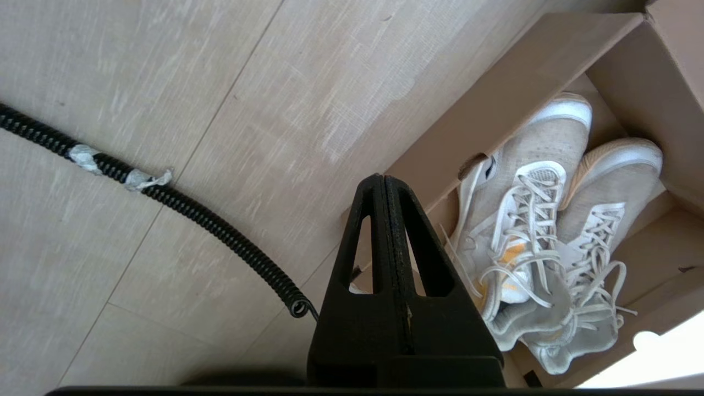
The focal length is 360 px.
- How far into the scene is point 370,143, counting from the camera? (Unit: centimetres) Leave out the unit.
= 40
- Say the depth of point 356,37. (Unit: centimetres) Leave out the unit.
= 36
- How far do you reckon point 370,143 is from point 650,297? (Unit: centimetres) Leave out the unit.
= 38
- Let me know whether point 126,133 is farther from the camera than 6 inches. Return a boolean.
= True
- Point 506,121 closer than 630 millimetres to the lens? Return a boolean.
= True
